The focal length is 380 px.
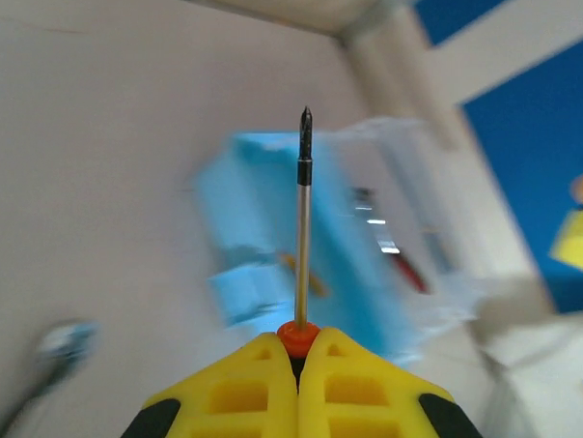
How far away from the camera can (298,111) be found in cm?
54.6

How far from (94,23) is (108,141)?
4.93 inches

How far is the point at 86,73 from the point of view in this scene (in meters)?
0.327

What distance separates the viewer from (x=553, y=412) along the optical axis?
2.333 ft

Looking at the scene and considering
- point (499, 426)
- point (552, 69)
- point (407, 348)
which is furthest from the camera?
point (499, 426)

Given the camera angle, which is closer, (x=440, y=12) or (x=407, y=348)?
(x=407, y=348)

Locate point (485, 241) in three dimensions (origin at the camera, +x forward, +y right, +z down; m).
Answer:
(0.714, 0.367, 0.042)

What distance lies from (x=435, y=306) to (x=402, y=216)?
4.16 inches

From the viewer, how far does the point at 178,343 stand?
0.990 ft

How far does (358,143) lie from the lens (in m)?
0.429

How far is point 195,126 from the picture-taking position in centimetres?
39.6

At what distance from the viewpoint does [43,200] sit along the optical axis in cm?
26.9

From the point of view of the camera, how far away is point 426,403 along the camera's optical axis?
2.39 inches

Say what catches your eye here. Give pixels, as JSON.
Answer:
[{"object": "thin metal screwdriver shaft", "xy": [301, 235]}]

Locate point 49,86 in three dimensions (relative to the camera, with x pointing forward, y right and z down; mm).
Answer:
(301, -194, -106)

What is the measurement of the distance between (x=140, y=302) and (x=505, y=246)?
65.2 cm

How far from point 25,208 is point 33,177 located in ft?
0.081

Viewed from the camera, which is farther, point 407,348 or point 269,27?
point 269,27
